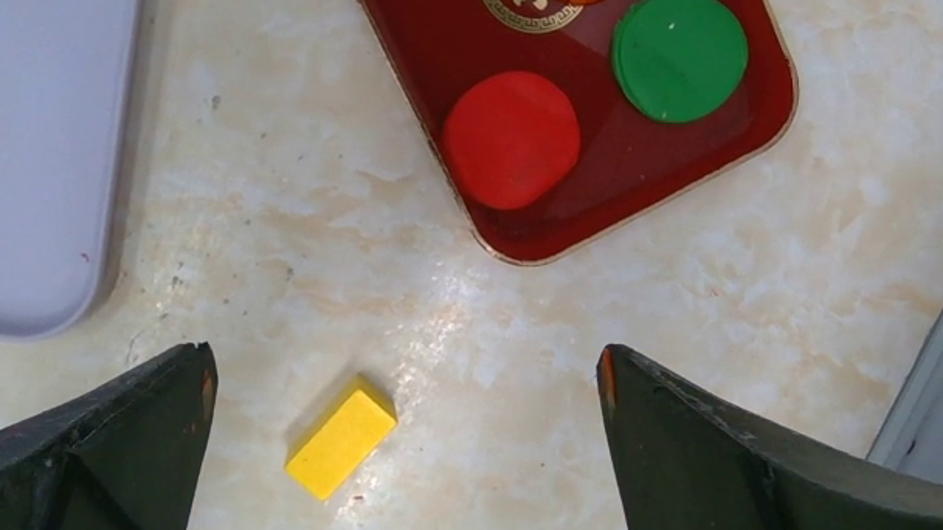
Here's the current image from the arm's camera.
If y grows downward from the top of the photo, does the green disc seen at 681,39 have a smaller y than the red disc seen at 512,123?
yes
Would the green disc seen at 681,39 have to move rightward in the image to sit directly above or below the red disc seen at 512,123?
no
